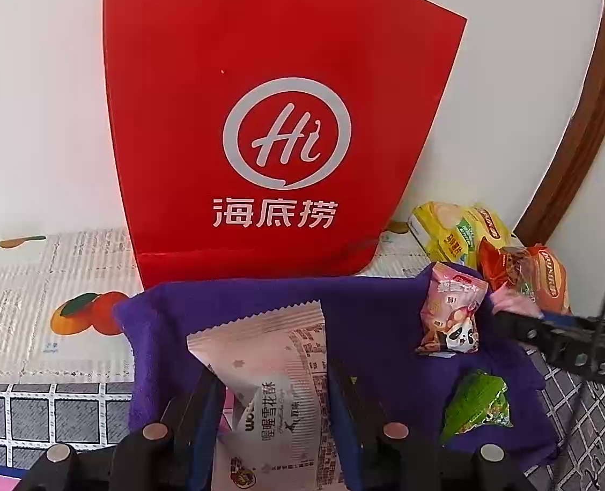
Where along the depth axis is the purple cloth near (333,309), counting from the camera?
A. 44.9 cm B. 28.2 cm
B
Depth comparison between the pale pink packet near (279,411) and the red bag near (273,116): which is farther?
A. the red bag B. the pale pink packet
A
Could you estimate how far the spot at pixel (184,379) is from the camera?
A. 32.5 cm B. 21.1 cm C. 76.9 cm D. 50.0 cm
B
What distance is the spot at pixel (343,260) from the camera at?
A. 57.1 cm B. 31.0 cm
B
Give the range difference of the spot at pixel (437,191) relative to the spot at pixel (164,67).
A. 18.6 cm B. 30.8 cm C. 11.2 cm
B
